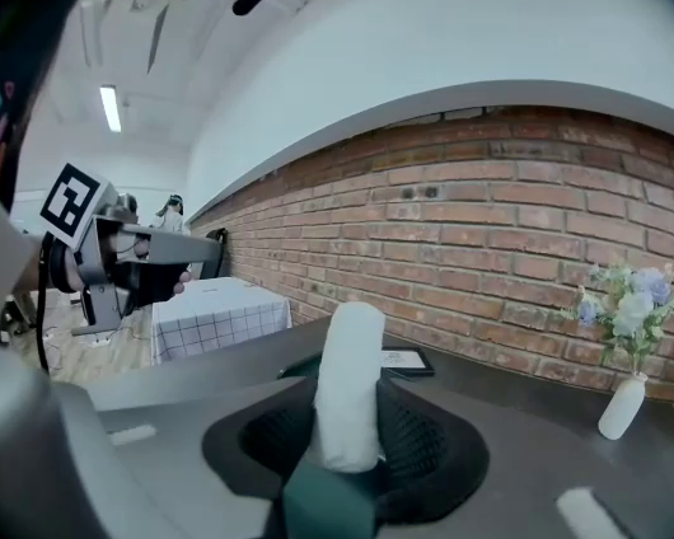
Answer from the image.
deeper of the point at <213, 324> and the roll @ <347, 383> ... the point at <213, 324>
the point at <230, 336> depth estimate ... 28.8 inches
the point at <343, 445> ↔ the point at <213, 324> distance ... 31.1 inches
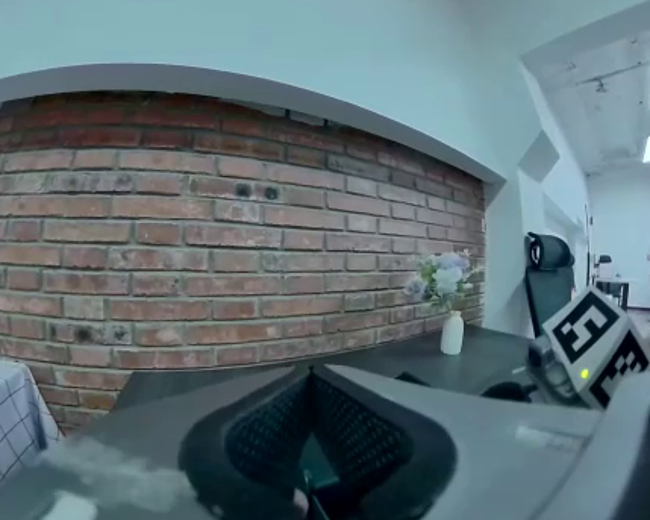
deeper of the point at <315, 135> and the point at <271, 88> ... the point at <315, 135>
the brick wall @ <144, 249> depth estimate ... 16.3 inches
the point at <120, 397> ↔ the brick wall @ <144, 249> distance ... 12.4 inches
